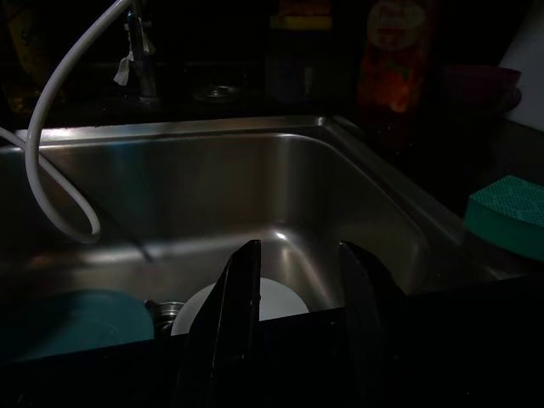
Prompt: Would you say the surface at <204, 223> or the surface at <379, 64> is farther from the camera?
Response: surface at <204, 223>

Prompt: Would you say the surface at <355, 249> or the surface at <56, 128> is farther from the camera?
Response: surface at <56, 128>

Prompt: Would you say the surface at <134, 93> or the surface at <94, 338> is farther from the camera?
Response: surface at <134, 93>

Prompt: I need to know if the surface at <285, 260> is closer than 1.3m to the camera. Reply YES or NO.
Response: YES

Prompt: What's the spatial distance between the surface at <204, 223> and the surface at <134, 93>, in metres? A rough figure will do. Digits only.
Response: 0.23

